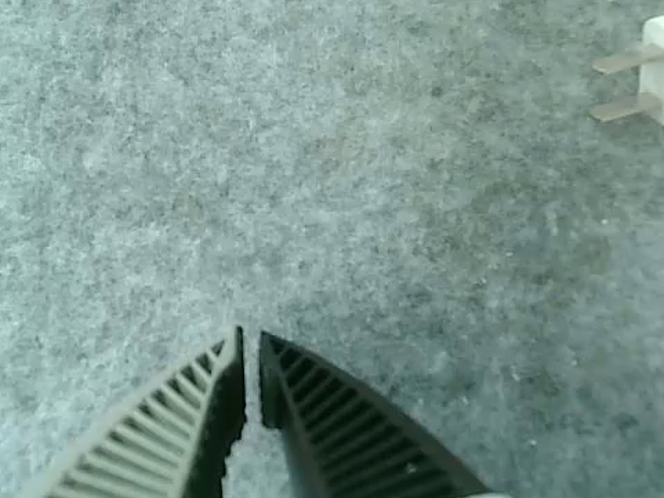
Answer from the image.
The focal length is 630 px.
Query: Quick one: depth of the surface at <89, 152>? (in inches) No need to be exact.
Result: about 6 inches
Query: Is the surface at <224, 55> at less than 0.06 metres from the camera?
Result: no
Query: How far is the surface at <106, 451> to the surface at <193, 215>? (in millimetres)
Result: about 70 millimetres
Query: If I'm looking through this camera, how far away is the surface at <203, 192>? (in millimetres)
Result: about 146 millimetres
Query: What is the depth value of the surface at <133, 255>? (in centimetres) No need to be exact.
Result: about 14 centimetres
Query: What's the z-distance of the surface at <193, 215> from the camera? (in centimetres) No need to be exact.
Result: about 15 centimetres
